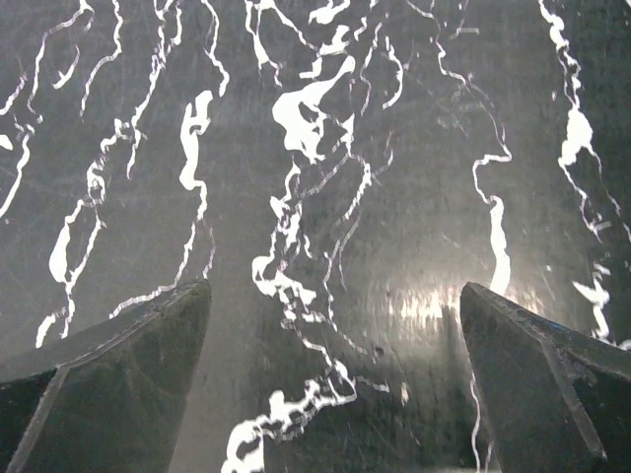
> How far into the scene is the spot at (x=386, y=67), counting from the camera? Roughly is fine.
around 0.21 m
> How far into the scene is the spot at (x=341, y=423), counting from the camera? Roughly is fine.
around 0.16 m
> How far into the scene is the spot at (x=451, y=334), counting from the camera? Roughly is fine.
around 0.17 m
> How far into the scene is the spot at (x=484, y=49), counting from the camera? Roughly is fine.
around 0.20 m
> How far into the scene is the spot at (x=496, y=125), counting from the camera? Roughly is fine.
around 0.19 m
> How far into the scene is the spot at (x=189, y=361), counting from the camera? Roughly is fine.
around 0.13 m
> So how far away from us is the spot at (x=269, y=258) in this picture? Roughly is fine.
around 0.19 m
